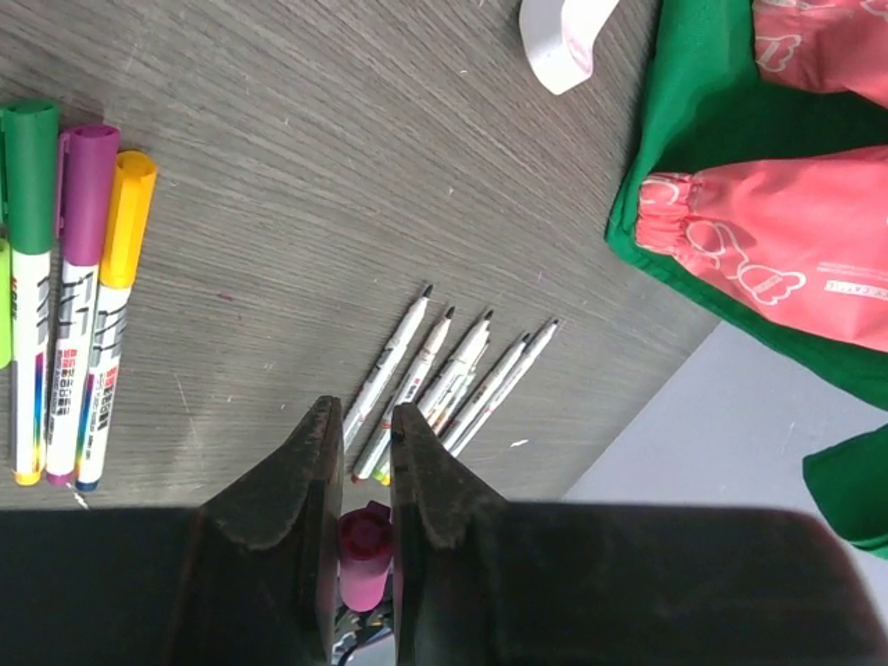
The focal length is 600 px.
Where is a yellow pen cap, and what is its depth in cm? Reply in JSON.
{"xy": [136, 172], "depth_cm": 16.9}
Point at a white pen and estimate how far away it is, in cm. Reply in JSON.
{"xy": [418, 371], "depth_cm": 34.0}
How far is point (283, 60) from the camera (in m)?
0.185
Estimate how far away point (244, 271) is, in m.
0.228
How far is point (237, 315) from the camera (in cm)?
24.1
